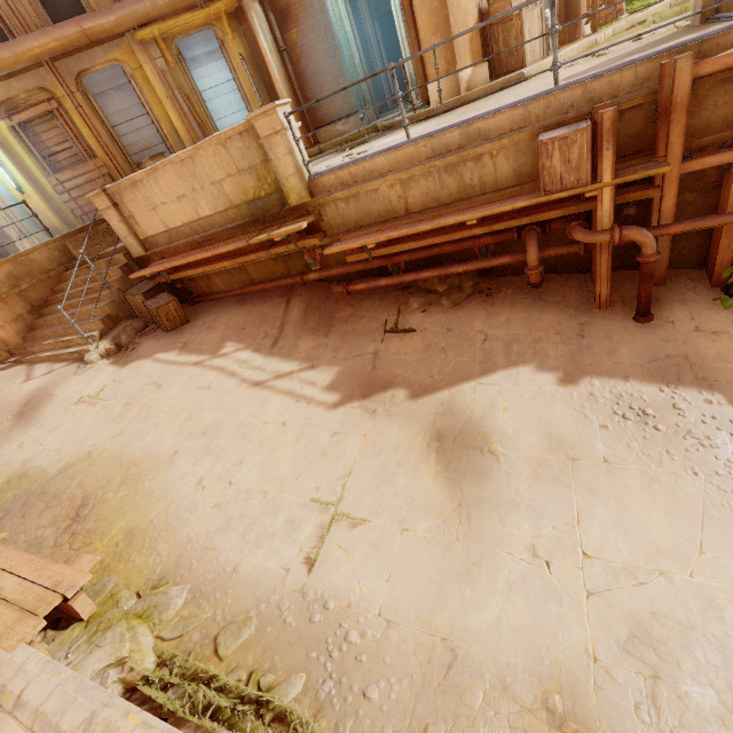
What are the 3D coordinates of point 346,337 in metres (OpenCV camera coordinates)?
(-0.37, -0.54, 6.77)

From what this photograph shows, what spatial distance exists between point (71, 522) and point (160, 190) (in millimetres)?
6301

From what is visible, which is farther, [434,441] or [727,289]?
[727,289]

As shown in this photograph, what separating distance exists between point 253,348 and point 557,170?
18.5 feet

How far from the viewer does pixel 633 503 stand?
3695 millimetres

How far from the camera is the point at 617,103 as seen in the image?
4.51 meters

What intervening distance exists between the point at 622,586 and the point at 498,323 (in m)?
3.75

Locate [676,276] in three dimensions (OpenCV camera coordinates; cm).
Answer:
(459, -133, 543)

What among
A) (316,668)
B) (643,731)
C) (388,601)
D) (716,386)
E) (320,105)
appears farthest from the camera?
(320,105)

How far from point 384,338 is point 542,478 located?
3376 mm

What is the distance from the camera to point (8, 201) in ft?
36.5

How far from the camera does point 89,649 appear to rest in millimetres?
3287

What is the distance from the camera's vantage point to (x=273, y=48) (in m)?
11.1

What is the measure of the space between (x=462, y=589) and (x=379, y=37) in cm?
2119

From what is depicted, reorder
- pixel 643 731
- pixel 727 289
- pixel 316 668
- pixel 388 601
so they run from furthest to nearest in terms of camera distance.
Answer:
1. pixel 727 289
2. pixel 388 601
3. pixel 316 668
4. pixel 643 731

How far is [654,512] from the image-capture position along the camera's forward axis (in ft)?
11.8

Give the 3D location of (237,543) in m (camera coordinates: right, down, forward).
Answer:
(-1.50, 2.05, 4.25)

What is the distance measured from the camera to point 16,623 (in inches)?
134

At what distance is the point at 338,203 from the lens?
6449mm

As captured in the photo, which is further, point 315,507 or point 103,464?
point 103,464

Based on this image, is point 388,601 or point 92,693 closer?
point 92,693

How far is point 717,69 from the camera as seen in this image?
155 inches

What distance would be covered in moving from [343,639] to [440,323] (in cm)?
454
